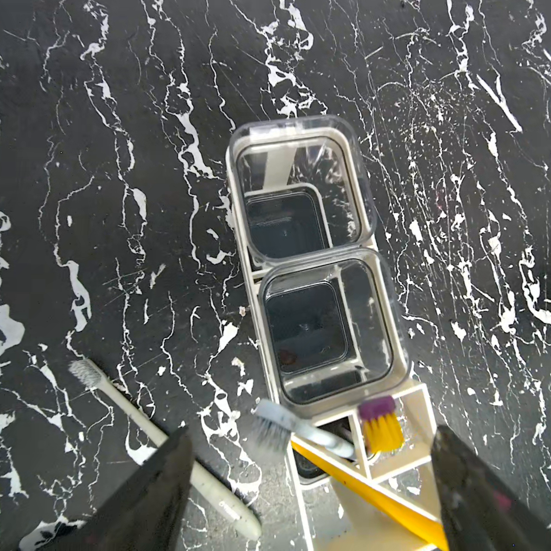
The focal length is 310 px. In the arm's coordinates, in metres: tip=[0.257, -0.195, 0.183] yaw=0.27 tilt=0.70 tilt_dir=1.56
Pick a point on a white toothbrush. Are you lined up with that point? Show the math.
White toothbrush: pixel (87, 372)
Where the gripper would land, going straight down: (284, 398)
Gap right in the image ≈ -0.130 m
Gap up in the image ≈ 0.007 m
Image right, in the arm's axes = (cos(yaw), sin(yaw)) = (cos(0.27), sin(0.27)) = (0.964, 0.267)
Image up, in the arm's axes = (-sin(yaw), cos(yaw)) = (-0.267, 0.964)
Move = gap right × image right + gap up × image up = -0.130 × (0.964, 0.267) + 0.007 × (-0.267, 0.964) = (-0.127, -0.028) m
New position = tip + move = (0.257, -0.195) + (-0.127, -0.028) = (0.130, -0.223) m
Distance to move = √((-0.127)² + (-0.028)²) = 0.130 m
Lined up (within 0.02 m)? 0.130 ≥ 0.02, so no
